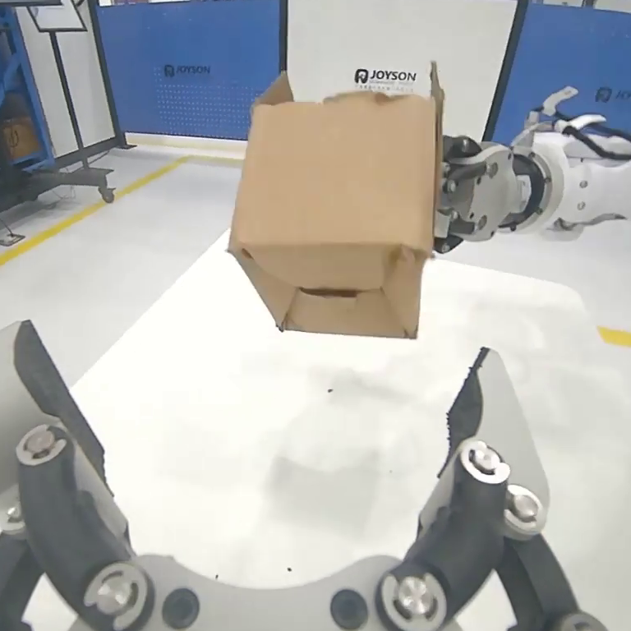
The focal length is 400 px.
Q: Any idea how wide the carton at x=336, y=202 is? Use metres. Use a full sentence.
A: A grasp on the carton at x=336, y=202 requires a jaw opening of about 0.077 m.
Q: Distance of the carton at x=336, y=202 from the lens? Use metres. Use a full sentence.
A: The camera's distance to the carton at x=336, y=202 comes out to 0.150 m.
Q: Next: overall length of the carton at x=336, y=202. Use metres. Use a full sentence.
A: Judging from the image, the carton at x=336, y=202 is about 0.121 m long.
